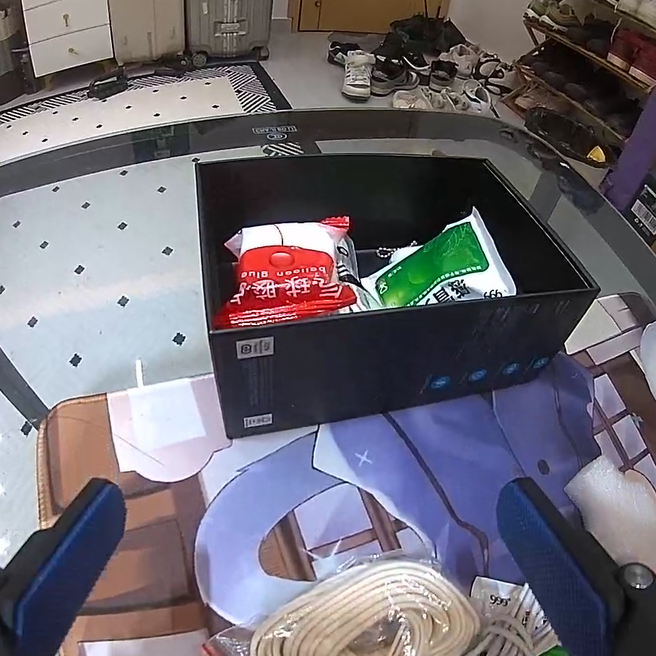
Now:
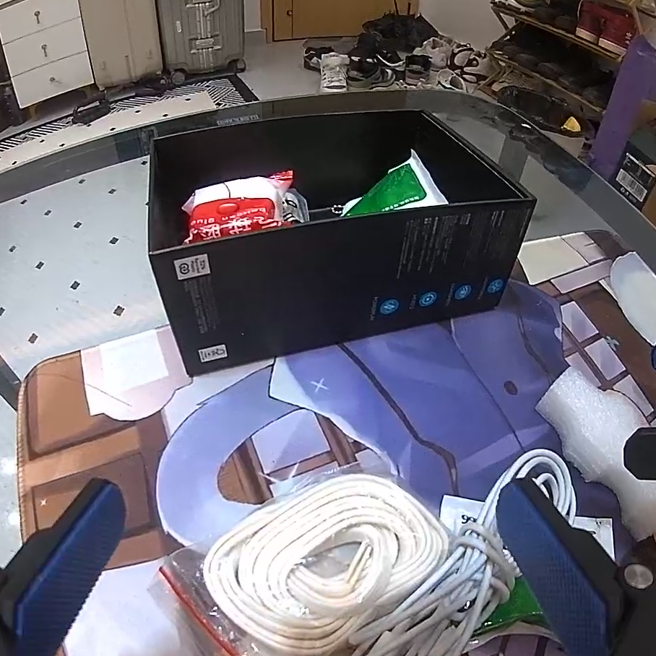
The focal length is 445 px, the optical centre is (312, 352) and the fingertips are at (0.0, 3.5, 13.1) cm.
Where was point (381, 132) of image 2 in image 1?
[441, 180]
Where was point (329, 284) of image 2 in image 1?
[389, 364]
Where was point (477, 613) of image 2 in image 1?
out of view
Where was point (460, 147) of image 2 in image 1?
[528, 217]
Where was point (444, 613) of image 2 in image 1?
out of view
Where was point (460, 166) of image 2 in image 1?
[528, 242]
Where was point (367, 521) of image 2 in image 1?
[408, 607]
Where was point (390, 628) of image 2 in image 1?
out of view
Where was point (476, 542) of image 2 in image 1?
[505, 632]
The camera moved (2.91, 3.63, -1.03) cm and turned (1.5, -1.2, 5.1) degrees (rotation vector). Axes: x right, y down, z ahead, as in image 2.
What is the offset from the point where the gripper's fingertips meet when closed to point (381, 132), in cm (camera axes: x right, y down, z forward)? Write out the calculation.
In image 1: (441, 180)
Lens distortion: large, but it mostly cancels out here
With the camera's turn undone = (441, 180) rotated by (-1.5, 1.2, -5.1) degrees = (435, 181)
Parallax in x = 435 - 381 = 54 px
Pixels from centre = 435 - 312 = 123 px
Depth = (focal length × move right - pixels from centre × move ahead) / parallax = (445 × 2.91 - 123 × (-1.03)) / 54 = (1294.95 - (-126.69)) / 54 = 1421.64 / 54 = 26.3 cm
Right of the camera ≈ 4.5 cm
Down from the camera ≈ -14.4 cm
Offset = (right, down, depth) - fingertips = (4.5, -14.4, 26.3) - (0.0, 3.5, 13.1) = (4.5, -17.9, 13.2) cm
Would closing now pinch that exact spot? no
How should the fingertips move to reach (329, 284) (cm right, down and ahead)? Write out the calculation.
In image 1: (389, 364)
Lens distortion: small
With the camera's turn undone = (389, 364) rotated by (-1.5, 1.2, -5.1) degrees = (400, 368)
Parallax in y = 368 - 284 = 84 px
Pixels from centre = 368 - 352 = 16 px
Depth = (focal length × move down - pixels from centre × move ahead) / parallax = (445 × 3.63 - 16 × (-1.03)) / 84 = (1615.35 - (-16.48)) / 84 = 1631.83 / 84 = 19.4 cm
Right of the camera = (x - centre x) × depth / focal length = (329 - 312) × 19.4 / 445 = 0.7 cm
Down from the camera = (y - centre y) × depth / focal length = (284 - 352) × 19.4 / 445 = -3.0 cm
Offset = (right, down, depth) - fingertips = (0.7, -3.0, 19.4) - (0.0, 3.5, 13.1) = (0.7, -6.5, 6.3) cm
Would closing now pinch that exact spot? no
